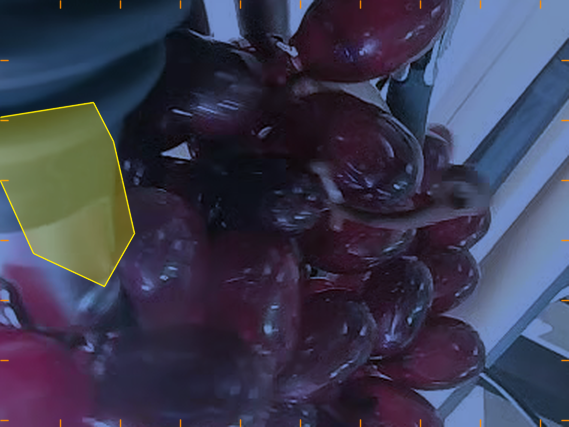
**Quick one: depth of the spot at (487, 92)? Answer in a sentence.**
The camera is 40.3 cm from the spot at (487, 92).

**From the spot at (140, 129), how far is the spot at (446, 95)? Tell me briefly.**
approx 44.1 cm

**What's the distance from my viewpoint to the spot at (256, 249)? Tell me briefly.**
Around 9.1 cm.

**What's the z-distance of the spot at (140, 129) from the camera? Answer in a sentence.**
The depth is 9.8 cm.

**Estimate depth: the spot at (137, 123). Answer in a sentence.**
It's 9.7 cm away.

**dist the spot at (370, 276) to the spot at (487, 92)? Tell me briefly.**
Estimated: 34.9 cm.

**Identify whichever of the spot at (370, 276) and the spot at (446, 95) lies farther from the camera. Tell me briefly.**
The spot at (446, 95), I'd say.

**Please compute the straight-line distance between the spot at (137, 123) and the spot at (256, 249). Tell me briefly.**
Just about 3.6 cm.

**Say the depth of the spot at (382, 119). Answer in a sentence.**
I'd estimate 9.5 cm.

